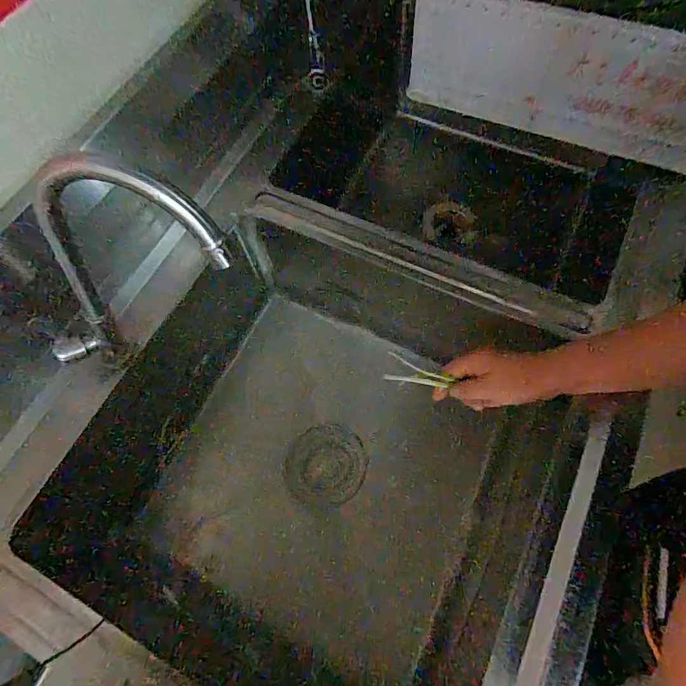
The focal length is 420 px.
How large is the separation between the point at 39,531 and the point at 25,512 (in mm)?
24

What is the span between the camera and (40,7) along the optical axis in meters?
0.380

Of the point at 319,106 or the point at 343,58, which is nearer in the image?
the point at 343,58

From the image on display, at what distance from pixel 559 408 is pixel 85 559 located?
19.98 inches

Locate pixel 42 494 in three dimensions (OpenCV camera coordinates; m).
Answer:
(-0.308, 0.155, 0.427)

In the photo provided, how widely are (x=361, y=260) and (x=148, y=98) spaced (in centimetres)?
30.8

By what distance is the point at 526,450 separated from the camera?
0.448 m

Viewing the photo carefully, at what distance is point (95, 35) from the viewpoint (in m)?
0.417

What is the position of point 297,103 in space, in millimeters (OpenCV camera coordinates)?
(-55, -289, 502)

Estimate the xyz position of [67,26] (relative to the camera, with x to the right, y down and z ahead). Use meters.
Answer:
(-0.267, -0.307, 0.404)

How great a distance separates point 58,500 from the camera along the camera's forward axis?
432 millimetres

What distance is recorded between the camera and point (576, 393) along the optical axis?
0.434 meters

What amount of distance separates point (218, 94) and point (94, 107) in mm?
138

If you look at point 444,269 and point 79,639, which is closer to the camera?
point 79,639

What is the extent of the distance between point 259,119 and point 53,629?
0.579m

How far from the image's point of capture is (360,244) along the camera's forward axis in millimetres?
527

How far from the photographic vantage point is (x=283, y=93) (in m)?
0.488

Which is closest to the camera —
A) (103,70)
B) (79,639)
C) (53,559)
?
(79,639)

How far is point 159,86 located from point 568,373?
1.807ft

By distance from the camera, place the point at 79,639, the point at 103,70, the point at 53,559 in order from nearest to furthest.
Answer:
1. the point at 79,639
2. the point at 53,559
3. the point at 103,70

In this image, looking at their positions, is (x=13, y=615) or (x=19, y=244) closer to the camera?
(x=13, y=615)

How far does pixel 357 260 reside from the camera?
0.528 metres

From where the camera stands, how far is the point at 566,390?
43.7 cm
